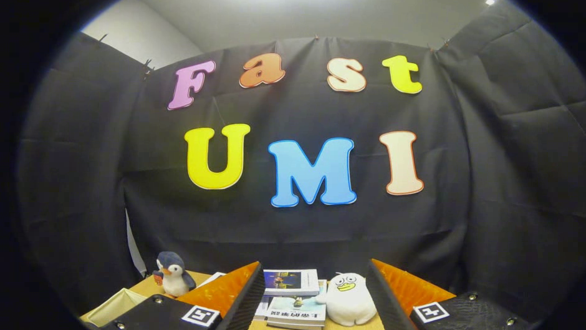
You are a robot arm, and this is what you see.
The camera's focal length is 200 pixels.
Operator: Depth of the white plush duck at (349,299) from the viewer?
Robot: around 40.9 cm
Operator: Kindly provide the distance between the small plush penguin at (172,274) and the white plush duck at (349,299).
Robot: around 57.0 cm
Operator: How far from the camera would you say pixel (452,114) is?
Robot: around 70.7 cm
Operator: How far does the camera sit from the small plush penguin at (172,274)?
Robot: around 50.8 cm
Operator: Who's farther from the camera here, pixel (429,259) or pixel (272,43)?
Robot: pixel (272,43)
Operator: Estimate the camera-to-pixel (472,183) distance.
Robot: around 59.7 cm
